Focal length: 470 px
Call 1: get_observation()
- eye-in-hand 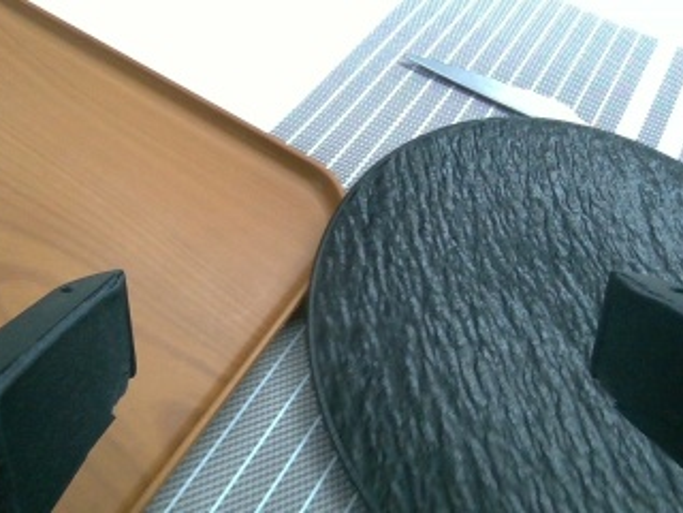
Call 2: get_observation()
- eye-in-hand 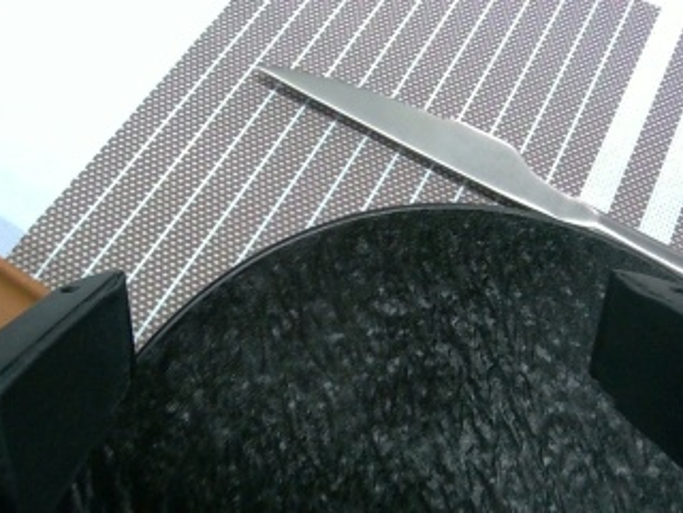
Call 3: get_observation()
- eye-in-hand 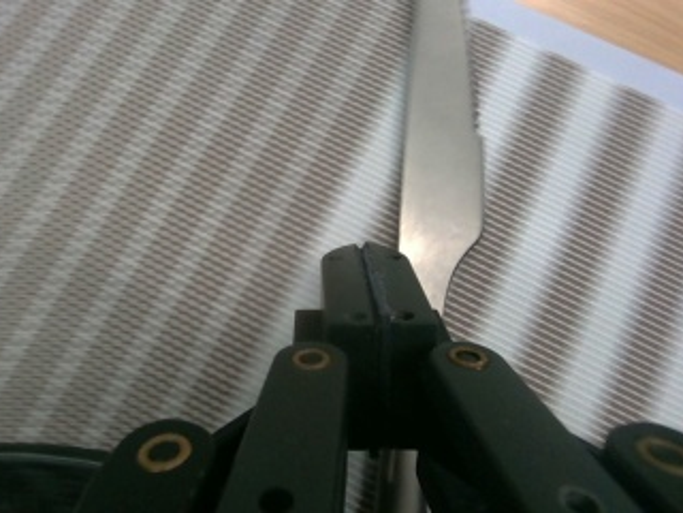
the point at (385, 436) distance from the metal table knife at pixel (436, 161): 7 centimeters
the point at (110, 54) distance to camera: 12 centimeters
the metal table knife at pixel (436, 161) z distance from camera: 12 centimeters
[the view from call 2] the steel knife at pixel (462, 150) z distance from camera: 17 centimeters
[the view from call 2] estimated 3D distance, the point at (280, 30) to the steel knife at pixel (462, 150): 8 centimeters
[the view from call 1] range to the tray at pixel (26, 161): 22 centimeters
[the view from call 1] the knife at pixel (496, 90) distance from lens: 27 centimeters
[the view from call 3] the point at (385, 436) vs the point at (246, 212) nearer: The point at (385, 436)
